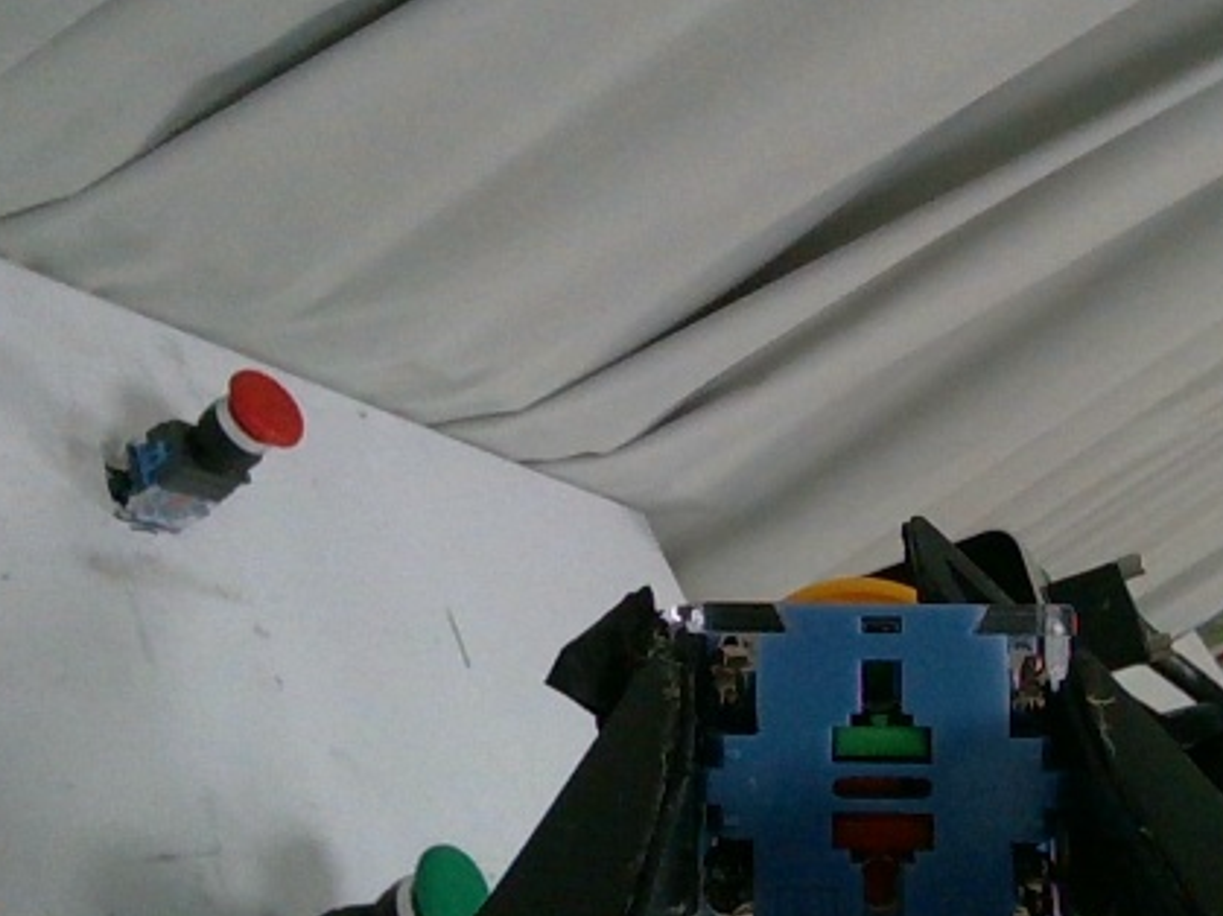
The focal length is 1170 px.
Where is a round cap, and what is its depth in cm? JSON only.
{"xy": [264, 409], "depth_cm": 48.0}
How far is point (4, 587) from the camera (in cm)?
41.0
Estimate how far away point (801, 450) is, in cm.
96.2
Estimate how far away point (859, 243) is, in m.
0.743
